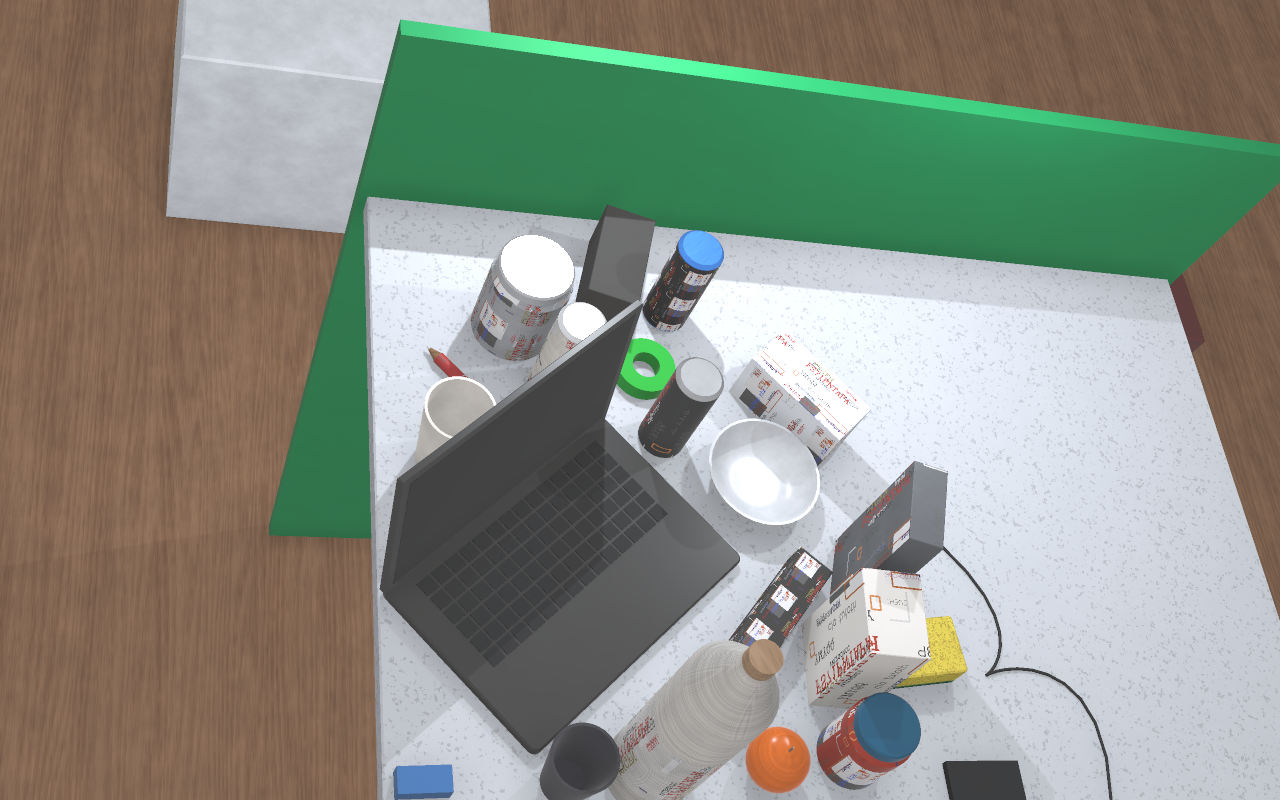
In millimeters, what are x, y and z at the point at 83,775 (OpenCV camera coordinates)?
(-798, 539, 2193)

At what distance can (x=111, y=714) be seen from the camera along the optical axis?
7.373 ft

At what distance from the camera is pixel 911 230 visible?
6.226 feet

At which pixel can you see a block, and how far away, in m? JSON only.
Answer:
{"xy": [423, 782], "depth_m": 1.392}

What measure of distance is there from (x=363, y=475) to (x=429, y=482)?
38.31 inches

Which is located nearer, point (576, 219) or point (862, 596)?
point (862, 596)

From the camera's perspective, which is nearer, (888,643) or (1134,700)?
(888,643)

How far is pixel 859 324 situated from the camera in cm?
185.5

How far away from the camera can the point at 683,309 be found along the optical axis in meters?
1.72

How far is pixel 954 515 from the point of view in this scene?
1.76 metres

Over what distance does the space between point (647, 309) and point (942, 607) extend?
1.537 ft

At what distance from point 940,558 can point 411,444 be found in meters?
0.60

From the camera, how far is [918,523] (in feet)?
4.89

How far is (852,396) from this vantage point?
5.577 ft

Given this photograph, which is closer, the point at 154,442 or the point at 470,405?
the point at 470,405

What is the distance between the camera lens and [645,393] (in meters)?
1.69

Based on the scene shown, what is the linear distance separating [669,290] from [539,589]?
0.38 meters

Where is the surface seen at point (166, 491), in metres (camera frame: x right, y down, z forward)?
(-0.757, 0.146, 2.445)
